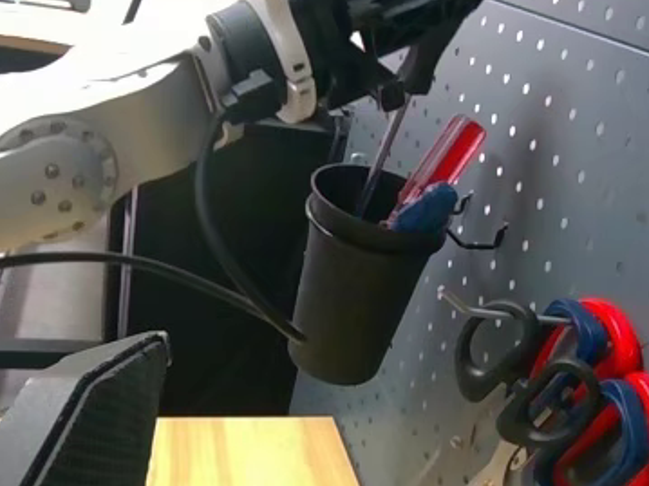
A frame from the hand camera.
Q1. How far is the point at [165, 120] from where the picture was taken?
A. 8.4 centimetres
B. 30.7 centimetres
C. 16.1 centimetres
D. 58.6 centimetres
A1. B

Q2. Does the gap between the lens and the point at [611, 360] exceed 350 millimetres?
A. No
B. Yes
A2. A

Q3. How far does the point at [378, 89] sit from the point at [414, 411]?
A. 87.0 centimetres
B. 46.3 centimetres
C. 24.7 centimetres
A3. C

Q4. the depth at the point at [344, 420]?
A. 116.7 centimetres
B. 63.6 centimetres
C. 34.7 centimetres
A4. B

